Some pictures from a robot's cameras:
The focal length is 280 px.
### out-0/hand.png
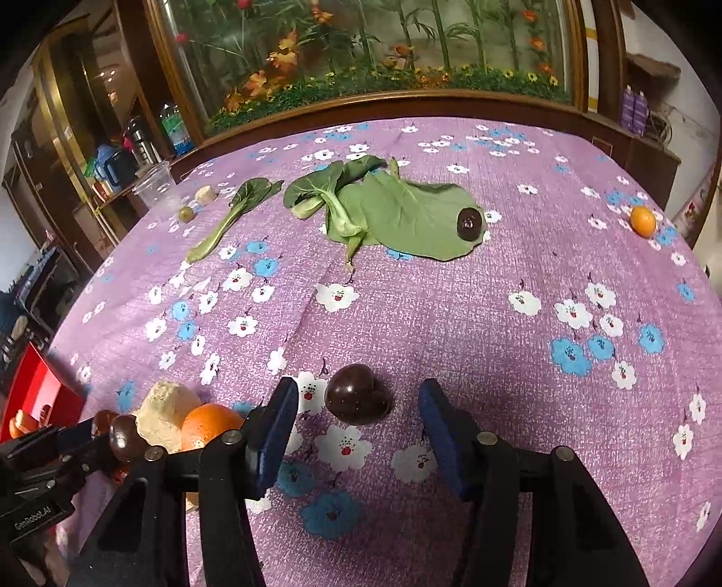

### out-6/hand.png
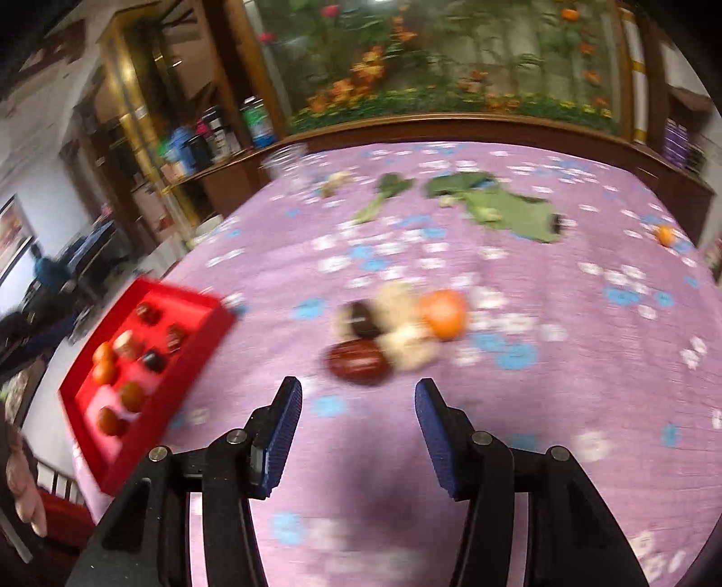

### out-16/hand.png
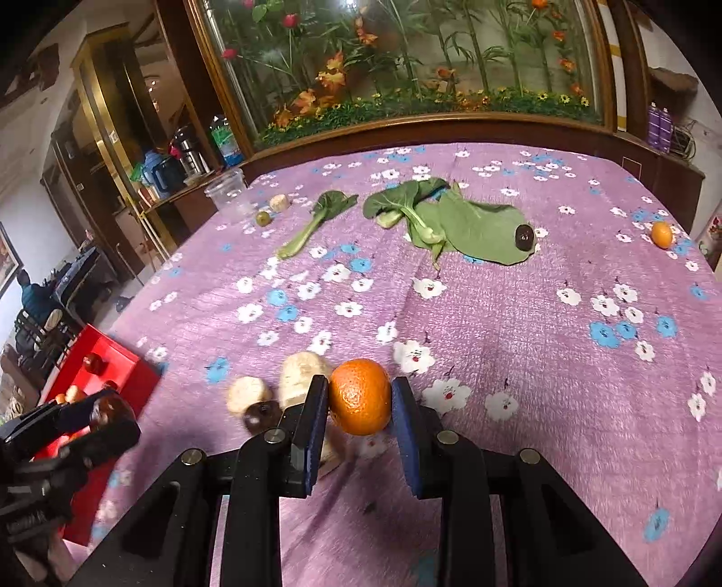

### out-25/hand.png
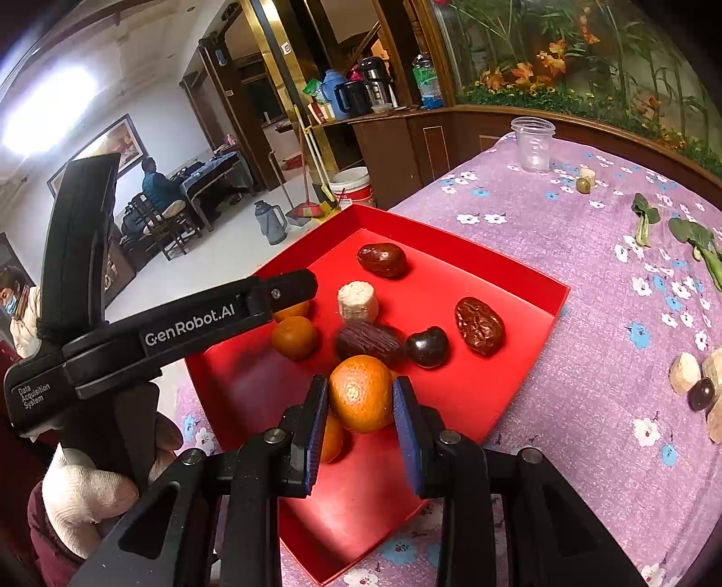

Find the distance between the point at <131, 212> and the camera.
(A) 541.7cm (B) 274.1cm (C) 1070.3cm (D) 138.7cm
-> B
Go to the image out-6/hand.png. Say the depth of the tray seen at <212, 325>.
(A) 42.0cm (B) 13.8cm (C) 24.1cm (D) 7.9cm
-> C
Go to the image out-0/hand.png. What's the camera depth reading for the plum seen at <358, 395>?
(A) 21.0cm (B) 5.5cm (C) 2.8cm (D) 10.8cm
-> D
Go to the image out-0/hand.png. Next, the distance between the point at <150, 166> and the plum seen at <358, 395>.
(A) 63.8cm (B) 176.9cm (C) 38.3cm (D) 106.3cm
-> B
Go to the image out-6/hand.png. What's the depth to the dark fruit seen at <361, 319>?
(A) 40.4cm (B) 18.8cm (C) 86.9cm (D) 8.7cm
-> B
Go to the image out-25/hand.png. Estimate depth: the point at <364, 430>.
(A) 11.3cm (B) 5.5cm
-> A
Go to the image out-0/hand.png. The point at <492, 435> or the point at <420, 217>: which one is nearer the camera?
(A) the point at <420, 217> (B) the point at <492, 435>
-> B
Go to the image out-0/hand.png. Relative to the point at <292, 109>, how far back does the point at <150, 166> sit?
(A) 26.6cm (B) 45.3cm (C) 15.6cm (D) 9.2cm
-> C
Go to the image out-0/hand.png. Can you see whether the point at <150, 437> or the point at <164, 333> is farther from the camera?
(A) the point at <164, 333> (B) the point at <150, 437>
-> A
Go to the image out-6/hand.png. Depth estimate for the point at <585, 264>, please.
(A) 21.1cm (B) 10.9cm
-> A
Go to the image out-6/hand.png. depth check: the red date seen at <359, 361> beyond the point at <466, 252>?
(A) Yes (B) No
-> B
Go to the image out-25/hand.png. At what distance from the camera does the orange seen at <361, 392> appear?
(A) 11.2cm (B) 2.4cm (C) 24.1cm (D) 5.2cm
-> A
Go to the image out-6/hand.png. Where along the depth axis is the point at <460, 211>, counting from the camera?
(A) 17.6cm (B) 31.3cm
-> B
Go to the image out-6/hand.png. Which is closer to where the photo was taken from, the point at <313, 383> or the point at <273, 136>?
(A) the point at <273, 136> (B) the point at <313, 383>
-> B
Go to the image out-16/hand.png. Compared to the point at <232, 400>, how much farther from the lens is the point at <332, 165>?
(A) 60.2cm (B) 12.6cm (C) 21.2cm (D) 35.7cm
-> D
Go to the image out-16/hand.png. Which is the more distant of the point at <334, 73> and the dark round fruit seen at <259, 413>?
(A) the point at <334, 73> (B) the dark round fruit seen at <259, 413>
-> A
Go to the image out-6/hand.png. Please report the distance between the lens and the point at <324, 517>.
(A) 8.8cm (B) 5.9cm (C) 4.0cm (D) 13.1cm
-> D
